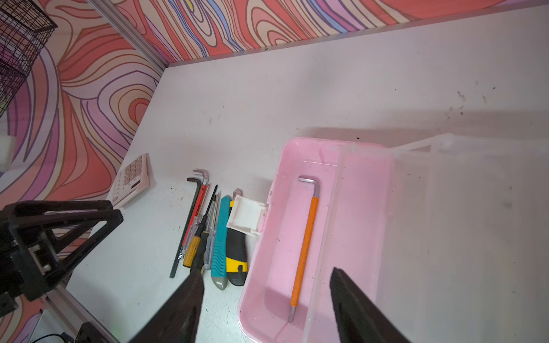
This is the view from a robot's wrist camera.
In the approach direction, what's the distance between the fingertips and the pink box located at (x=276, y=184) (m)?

The pink box located at (x=276, y=184): 0.199 m.

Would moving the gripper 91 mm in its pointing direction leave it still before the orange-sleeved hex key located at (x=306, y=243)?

yes

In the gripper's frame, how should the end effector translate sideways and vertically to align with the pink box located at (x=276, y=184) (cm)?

In the gripper's frame, pointing the fingers straight at the pink box located at (x=276, y=184) calls for a shift of 2.3 cm to the right and 6.6 cm down.

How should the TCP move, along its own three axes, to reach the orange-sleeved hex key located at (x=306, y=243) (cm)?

In the end effector's own frame, reaching the orange-sleeved hex key located at (x=306, y=243) takes a move of 7.2 cm to the right, 15.4 cm down and 16.7 cm forward.

